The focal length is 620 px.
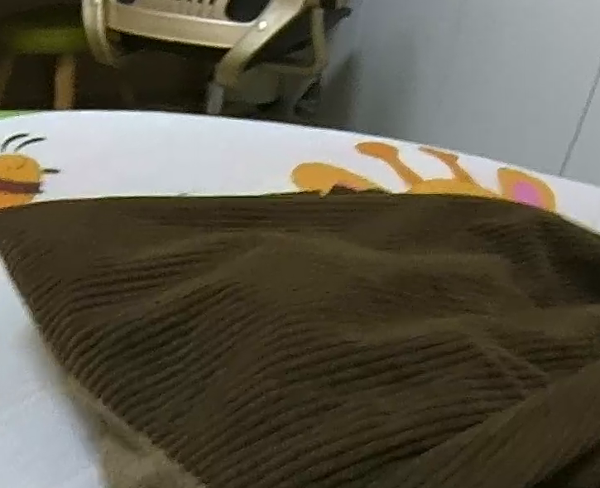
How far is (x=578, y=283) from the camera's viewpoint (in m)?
0.24

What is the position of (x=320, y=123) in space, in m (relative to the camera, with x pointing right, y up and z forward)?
(0.059, 0.353, 1.783)

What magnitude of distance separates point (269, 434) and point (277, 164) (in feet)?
0.80

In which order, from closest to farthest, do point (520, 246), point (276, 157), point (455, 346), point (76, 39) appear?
point (455, 346), point (520, 246), point (276, 157), point (76, 39)

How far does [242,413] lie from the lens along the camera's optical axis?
0.451ft

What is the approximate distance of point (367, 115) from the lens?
1.57 meters

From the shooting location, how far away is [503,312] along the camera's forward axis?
0.20 meters

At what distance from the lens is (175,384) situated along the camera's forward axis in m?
0.14

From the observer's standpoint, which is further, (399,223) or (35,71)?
(35,71)

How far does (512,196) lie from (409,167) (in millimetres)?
71

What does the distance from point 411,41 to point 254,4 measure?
42.1cm

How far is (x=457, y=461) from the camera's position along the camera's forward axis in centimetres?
13.5

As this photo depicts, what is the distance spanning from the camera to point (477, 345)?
170 mm

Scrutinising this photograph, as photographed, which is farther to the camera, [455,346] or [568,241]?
[568,241]

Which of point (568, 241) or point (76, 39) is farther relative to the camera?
point (76, 39)

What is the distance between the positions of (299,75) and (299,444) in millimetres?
1163

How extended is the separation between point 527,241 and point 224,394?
15.5cm

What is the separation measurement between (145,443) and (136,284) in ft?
0.15

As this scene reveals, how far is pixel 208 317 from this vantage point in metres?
0.16

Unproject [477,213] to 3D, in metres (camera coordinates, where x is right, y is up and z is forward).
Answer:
(0.075, 0.015, 0.257)

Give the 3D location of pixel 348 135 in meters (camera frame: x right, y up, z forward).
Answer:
(0.032, 0.073, 0.408)

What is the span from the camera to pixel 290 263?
0.593 feet

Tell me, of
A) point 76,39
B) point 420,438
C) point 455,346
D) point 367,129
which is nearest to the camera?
point 420,438
